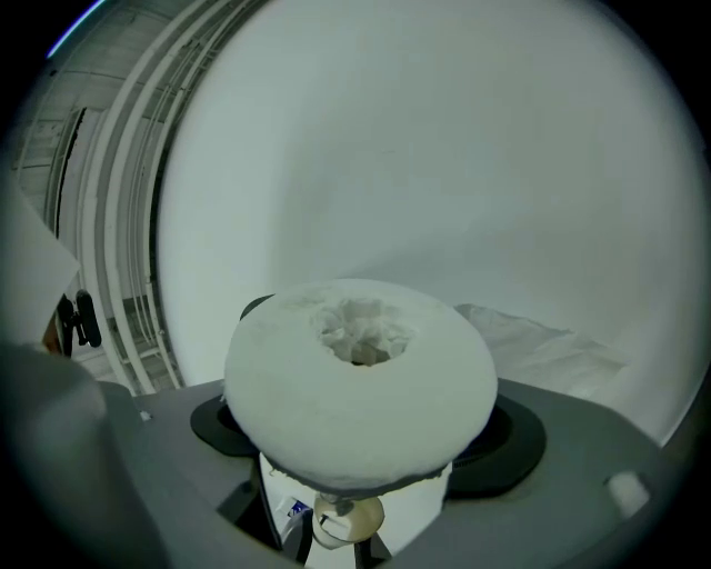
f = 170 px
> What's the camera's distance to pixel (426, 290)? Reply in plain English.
About 12.0 cm.
